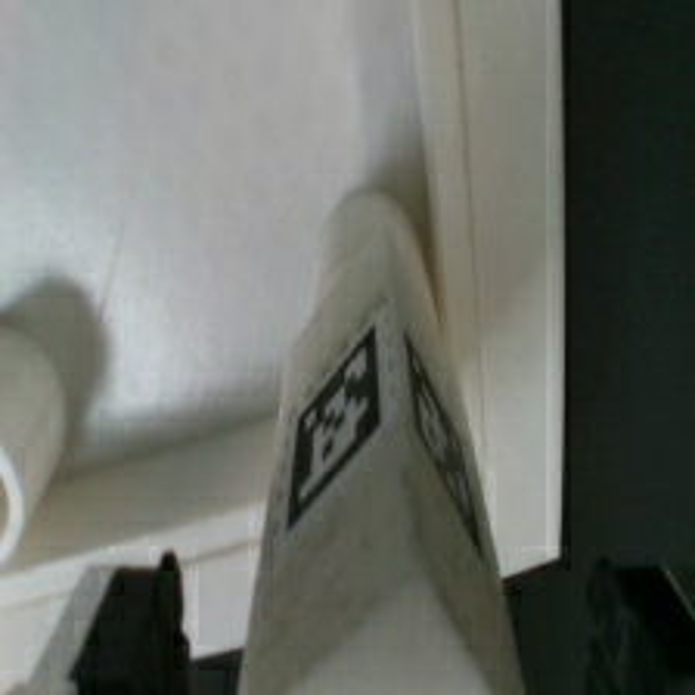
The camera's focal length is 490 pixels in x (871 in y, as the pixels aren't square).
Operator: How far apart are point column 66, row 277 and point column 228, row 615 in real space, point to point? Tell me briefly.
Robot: Just about 7.4 cm.
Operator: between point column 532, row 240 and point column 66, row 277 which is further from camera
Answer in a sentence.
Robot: Point column 66, row 277 is further away.
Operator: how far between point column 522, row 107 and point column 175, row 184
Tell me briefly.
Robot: Somewhere around 9.3 cm.
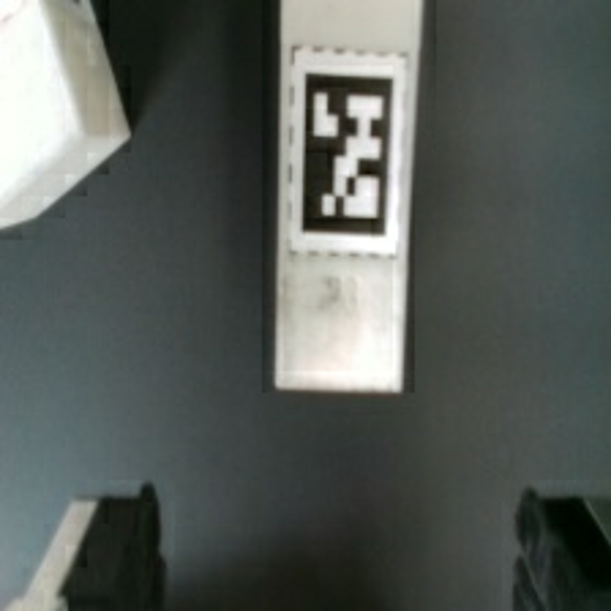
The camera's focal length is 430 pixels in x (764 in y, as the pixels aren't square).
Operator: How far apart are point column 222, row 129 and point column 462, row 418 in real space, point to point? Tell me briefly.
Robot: Just about 8.8 cm.
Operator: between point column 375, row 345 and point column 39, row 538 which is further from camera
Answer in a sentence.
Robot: Point column 39, row 538 is further away.
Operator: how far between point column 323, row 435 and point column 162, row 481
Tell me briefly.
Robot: Somewhere around 5.0 cm.
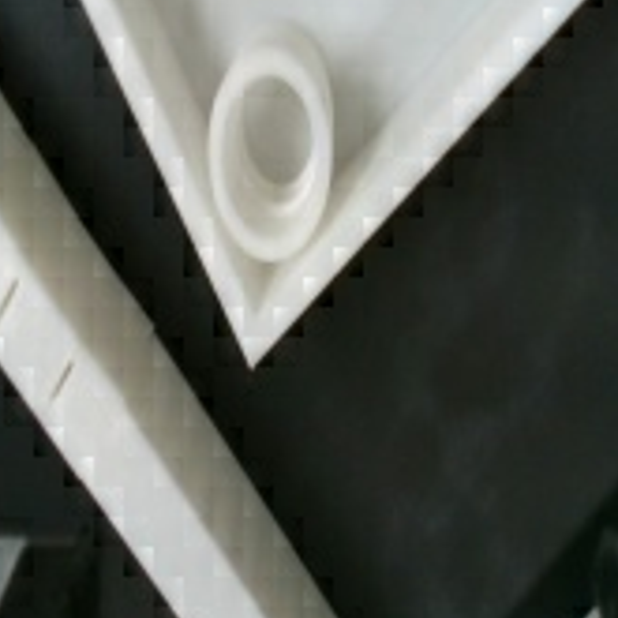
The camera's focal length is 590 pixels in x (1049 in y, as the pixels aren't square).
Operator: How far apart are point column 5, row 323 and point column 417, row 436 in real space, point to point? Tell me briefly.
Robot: Just about 12.9 cm.
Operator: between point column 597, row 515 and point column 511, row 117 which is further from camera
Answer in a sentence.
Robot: Point column 597, row 515 is further away.
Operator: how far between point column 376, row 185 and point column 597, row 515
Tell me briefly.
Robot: Somewhere around 11.1 cm.
